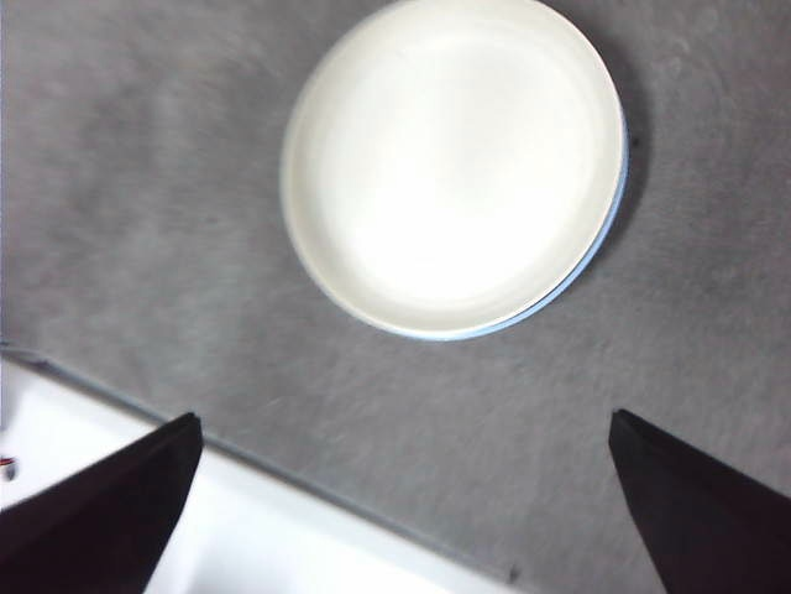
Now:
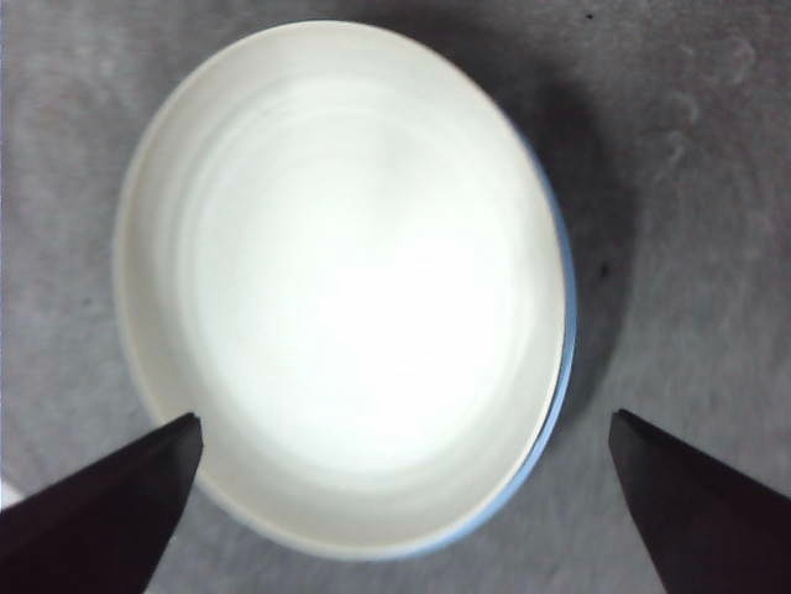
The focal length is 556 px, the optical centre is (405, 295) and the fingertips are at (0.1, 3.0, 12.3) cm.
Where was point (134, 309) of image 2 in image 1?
[294, 188]
